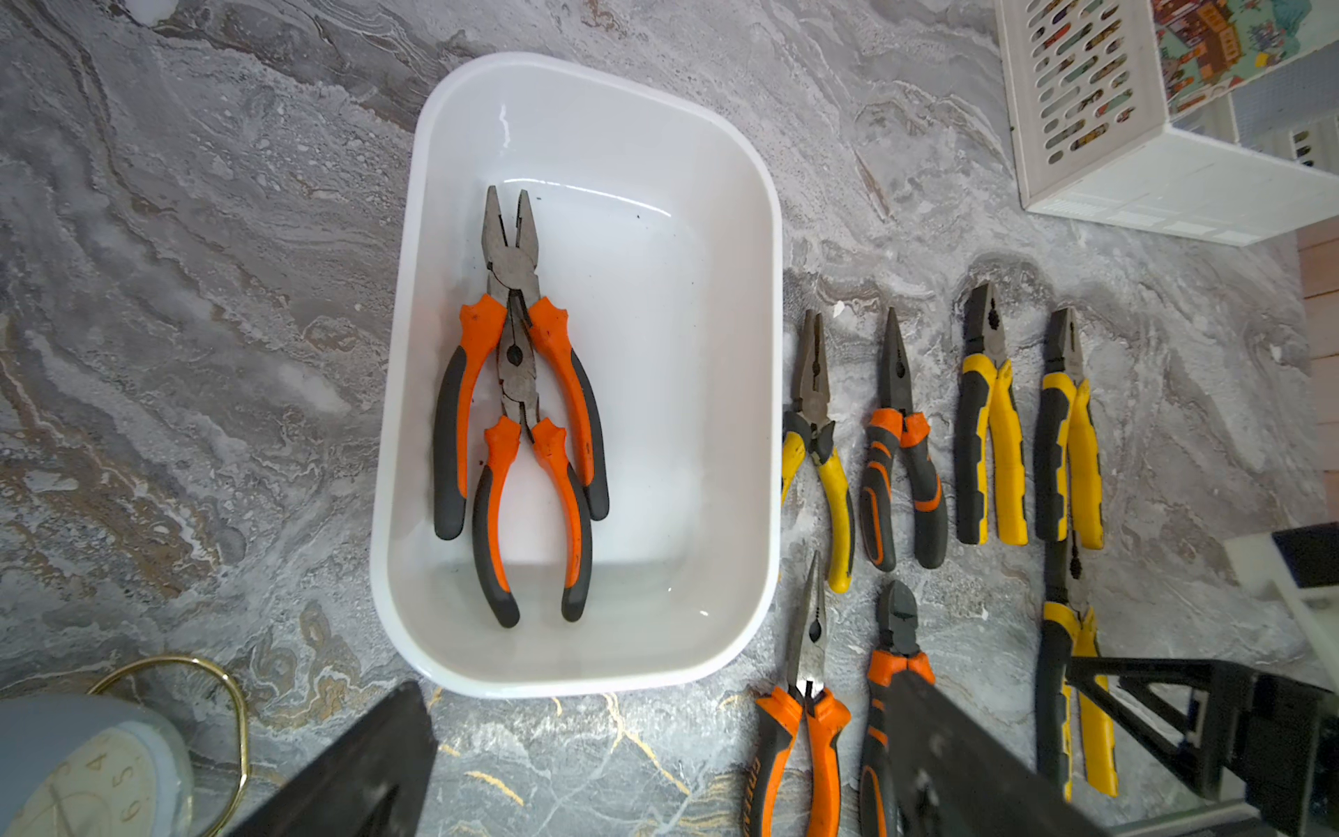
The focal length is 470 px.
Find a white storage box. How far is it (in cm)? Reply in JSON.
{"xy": [653, 196], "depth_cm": 27.6}
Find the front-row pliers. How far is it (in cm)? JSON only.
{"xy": [797, 702], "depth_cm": 25.6}
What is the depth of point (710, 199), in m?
0.26
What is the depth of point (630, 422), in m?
0.26
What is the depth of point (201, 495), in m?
0.20
